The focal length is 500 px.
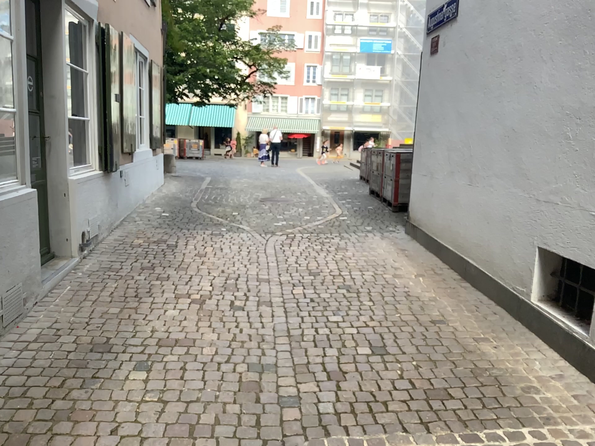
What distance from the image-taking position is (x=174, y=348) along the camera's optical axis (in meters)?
2.99

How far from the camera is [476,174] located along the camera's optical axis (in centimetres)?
427

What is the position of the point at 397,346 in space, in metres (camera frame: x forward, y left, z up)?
(3.12, -0.66, -0.77)

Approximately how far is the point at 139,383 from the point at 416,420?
4.59 ft

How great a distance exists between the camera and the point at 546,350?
308cm

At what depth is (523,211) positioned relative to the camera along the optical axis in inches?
139

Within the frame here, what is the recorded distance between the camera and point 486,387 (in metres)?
2.65

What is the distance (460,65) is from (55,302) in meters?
4.06

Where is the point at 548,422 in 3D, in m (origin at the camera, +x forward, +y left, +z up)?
(2.36, -1.21, -0.95)

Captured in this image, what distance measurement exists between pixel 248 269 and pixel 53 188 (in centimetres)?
184

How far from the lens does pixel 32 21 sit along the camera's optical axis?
12.7ft

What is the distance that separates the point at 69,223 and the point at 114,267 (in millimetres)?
554

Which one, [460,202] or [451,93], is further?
[451,93]

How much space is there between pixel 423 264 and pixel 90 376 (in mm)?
3371

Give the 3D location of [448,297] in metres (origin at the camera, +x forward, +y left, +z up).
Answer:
(4.02, -1.26, -0.60)

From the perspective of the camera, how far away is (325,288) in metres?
4.21

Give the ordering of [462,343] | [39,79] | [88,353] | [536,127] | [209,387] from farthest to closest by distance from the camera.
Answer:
[39,79]
[536,127]
[462,343]
[88,353]
[209,387]

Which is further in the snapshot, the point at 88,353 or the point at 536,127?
the point at 536,127

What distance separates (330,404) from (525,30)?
292 centimetres

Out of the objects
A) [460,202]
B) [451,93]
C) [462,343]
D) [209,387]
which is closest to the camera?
[209,387]

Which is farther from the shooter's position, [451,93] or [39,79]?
[451,93]

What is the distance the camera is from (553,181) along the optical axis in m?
3.18

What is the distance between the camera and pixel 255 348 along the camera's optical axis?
3.06 m
